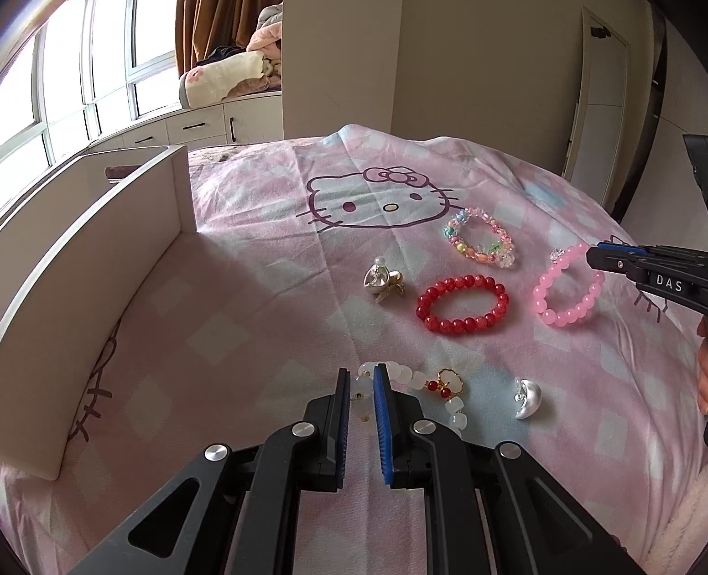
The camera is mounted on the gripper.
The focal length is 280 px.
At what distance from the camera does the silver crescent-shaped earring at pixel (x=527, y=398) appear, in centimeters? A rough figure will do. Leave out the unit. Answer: 14
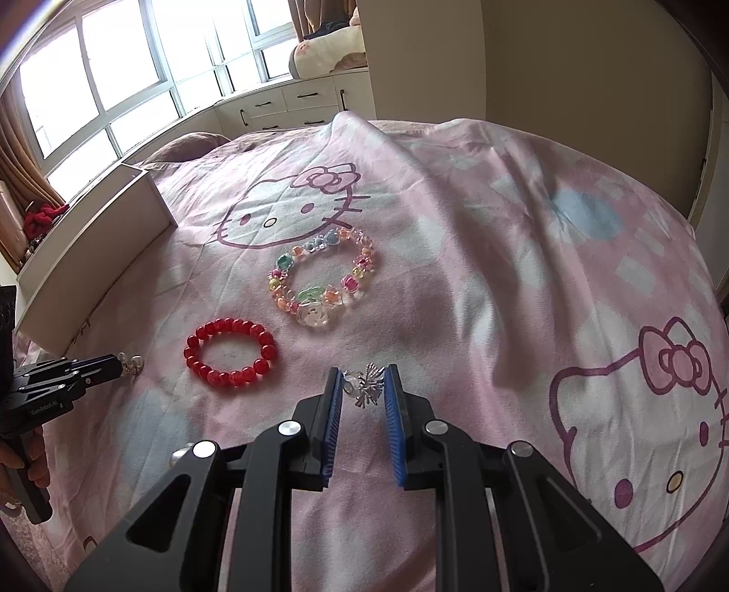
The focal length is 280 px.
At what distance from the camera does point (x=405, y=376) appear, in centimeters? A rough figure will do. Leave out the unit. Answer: 14
